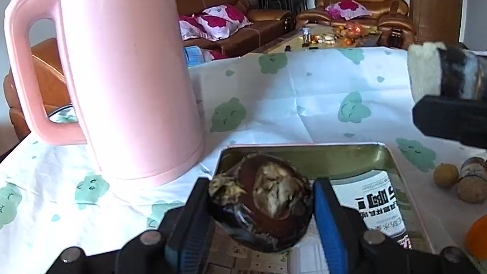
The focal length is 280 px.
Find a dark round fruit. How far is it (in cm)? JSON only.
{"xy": [261, 202], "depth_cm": 10.1}
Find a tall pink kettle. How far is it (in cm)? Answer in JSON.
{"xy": [113, 10], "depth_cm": 19.3}
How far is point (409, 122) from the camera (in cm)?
34.4
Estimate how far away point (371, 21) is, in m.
3.13
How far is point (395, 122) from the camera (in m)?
0.34
